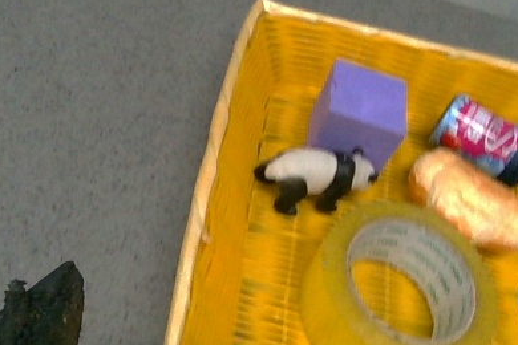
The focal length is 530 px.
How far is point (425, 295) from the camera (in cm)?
36.9
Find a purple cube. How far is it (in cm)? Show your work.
Position in the image: (361, 104)
Opposite edges: (348, 152), (377, 72)
Size in pixels = √((377 - 348)² + (152 - 72)²) = 85 px
Real size ≈ 6.6 cm
Distance = focal length · real size / size in pixels = 530 · 6.6 / 85 = 41.2 cm
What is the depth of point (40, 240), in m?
0.347
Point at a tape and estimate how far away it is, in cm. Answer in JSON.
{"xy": [405, 236], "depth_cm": 35.2}
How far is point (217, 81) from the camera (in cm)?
46.9
